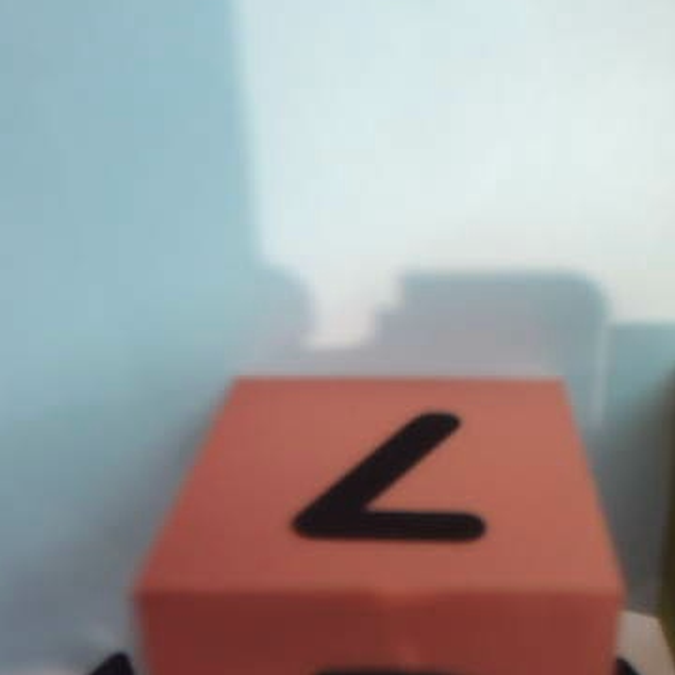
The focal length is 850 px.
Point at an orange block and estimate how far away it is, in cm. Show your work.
Pixel: (379, 579)
Edge pixels: (136, 587), (621, 587)
Apparent size = 621 - 136 = 485 px
Real size ~ 4.8 cm
Distance = focal length * real size / apparent size = 850 * 4.8 / 485 = 8.4 cm
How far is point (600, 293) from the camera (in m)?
0.126
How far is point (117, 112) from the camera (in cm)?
11.4
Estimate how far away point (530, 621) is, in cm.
8.5
